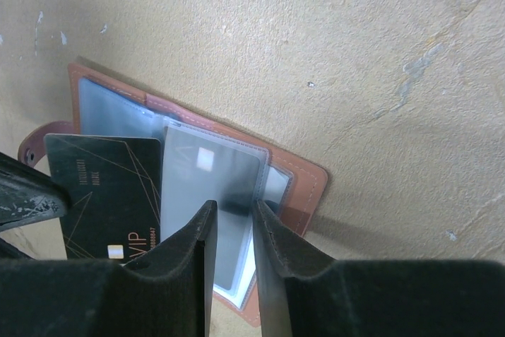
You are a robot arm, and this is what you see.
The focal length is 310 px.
[INFO] the black VIP card at column 106, row 167 approach depth from the gripper tips: 2 cm.
[INFO] L/R of the black VIP card at column 106, row 167 w.r.t. gripper: Left.
